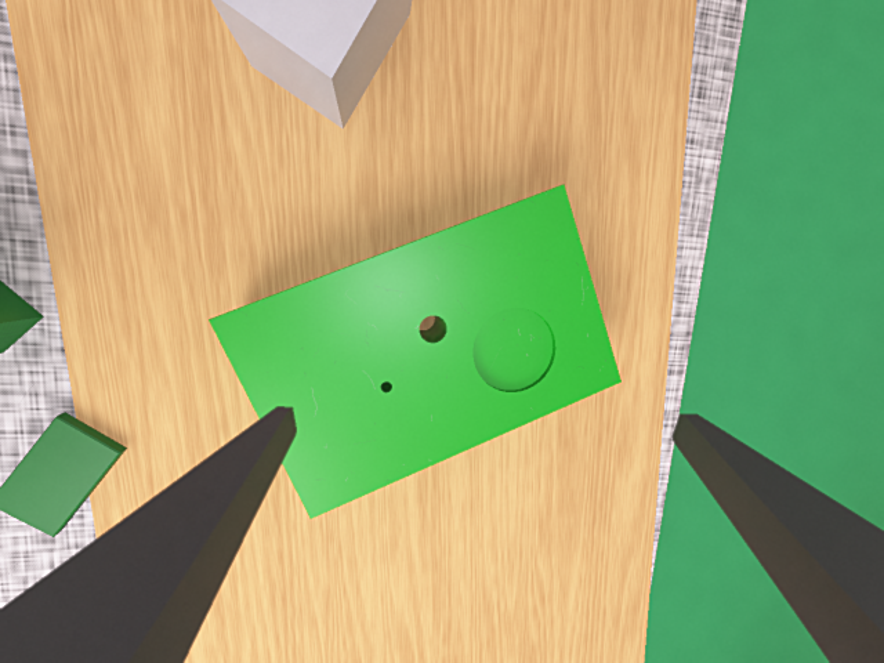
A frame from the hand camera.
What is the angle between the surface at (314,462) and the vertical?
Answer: Roughly 90 deg.
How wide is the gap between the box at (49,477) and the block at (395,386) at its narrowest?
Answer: Roughly 0.096 metres.
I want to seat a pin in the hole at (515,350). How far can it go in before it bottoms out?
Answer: Roughly 0.004 metres.
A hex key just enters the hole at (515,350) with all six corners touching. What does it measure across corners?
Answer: Roughly 0.050 metres.
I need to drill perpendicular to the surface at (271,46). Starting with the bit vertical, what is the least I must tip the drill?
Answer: Roughly 90 deg.
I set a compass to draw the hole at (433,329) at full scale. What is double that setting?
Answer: Roughly 0.016 metres.
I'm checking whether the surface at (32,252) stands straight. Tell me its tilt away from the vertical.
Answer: Roughly 90 deg.
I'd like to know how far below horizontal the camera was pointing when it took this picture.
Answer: Roughly 77 deg.
